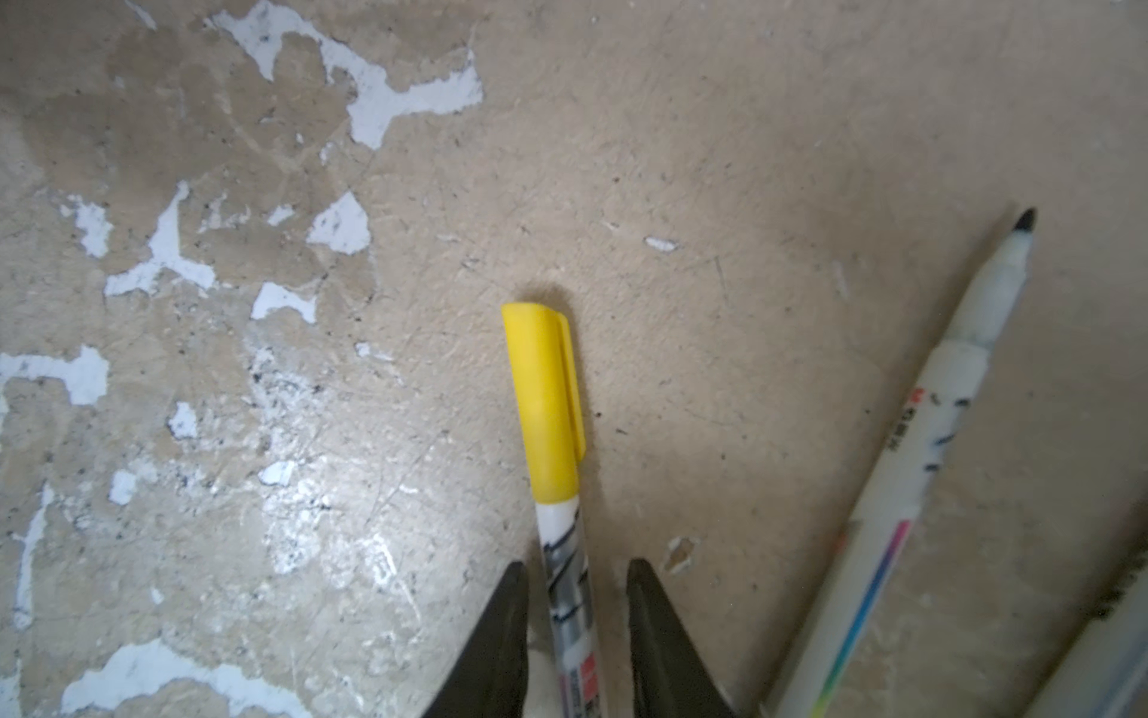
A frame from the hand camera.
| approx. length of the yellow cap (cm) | 4.1 |
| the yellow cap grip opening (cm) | 1.4 |
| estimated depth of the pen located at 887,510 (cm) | 8.8 |
